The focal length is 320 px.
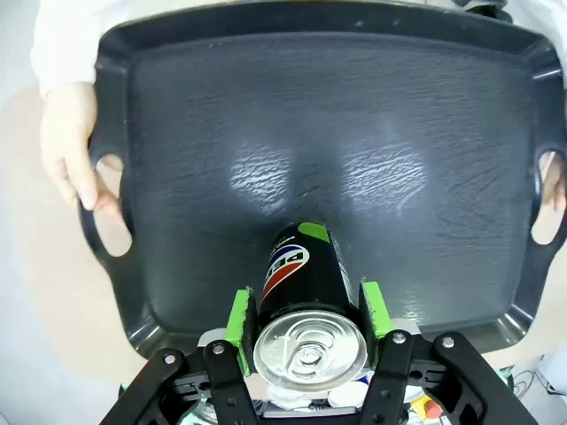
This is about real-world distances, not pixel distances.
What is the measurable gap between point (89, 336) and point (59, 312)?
8.1 cm

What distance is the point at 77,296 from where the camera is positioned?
49.3cm

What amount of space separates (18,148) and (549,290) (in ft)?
3.345

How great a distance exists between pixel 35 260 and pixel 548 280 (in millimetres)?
969

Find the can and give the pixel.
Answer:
(306, 288)

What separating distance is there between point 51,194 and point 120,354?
12.75 inches

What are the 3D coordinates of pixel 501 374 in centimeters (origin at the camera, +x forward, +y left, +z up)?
(65.2, -56.2, -38.8)

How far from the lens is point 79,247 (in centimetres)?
46.6

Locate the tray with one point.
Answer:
[354, 133]

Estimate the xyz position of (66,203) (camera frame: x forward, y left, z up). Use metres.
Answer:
(0.444, 0.372, 0.040)

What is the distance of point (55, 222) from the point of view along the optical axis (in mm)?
455

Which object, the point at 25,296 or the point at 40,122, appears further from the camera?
the point at 25,296

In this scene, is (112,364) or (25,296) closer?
(112,364)

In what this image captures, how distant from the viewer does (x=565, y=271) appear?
0.441 m

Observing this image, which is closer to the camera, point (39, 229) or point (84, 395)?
point (39, 229)

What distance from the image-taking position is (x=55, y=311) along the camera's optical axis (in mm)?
508

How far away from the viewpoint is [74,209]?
0.447m

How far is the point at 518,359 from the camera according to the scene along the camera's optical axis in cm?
49.4

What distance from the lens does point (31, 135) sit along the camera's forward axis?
41.2cm
